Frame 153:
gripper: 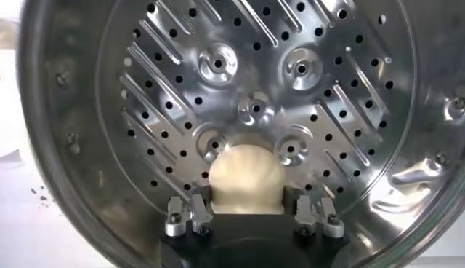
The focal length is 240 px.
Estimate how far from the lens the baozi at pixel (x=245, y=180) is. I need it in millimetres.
218 mm
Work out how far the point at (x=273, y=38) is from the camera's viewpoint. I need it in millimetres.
200 mm
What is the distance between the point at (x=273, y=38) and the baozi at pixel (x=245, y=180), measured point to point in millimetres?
124 mm
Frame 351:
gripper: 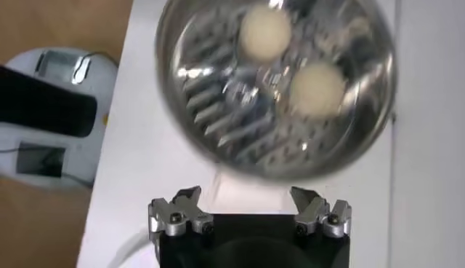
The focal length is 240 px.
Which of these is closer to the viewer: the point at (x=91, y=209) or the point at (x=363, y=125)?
The point at (x=363, y=125)
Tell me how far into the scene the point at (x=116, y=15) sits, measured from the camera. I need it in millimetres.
1272 mm
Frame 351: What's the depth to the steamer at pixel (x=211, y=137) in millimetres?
337 mm
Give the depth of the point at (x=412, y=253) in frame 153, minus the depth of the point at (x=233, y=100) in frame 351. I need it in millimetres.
-171 mm
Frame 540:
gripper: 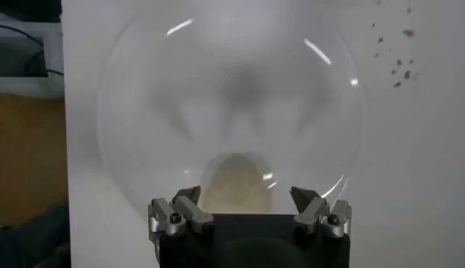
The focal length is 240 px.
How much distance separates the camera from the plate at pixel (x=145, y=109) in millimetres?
293 mm
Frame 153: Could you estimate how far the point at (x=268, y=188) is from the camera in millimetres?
219 mm
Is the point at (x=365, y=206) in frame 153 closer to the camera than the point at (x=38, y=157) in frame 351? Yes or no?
Yes
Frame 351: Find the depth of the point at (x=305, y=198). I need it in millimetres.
196 mm
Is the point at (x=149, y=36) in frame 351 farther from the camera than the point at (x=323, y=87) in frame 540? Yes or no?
Yes
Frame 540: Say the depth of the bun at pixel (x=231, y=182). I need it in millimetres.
308 mm
